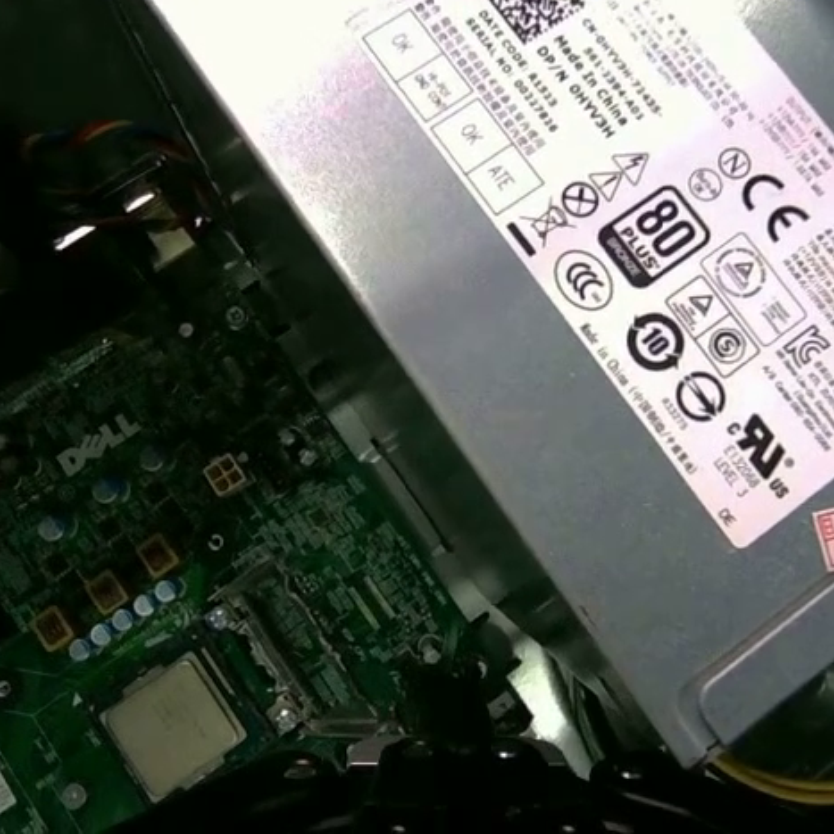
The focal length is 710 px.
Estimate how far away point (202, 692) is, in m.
0.20
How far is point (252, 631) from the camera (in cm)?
21.2
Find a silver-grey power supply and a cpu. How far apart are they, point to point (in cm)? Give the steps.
Silver-grey power supply: at (620, 281), depth: about 8.4 cm
Cpu: at (175, 729), depth: about 20.3 cm
Difference across the image: about 14.2 cm
Depth difference = 20.3 - 8.4 = 11.9 cm
Total distance = sqrt(difference across the image^2 + depth difference^2) = sqrt(14.2^2 + 11.9^2) = 18.5 cm
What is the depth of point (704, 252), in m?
0.09
